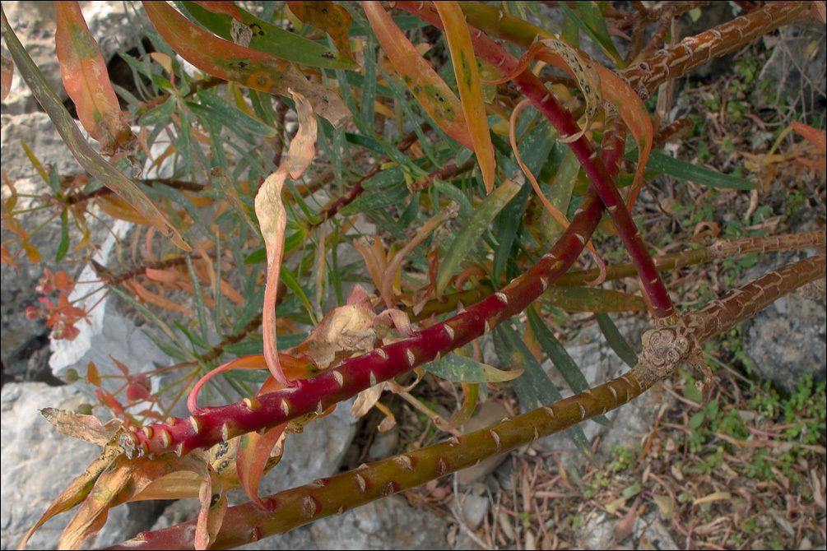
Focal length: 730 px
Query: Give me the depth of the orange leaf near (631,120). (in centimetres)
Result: 24.7
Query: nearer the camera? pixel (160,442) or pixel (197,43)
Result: pixel (160,442)
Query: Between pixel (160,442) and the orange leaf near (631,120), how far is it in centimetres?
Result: 17.9
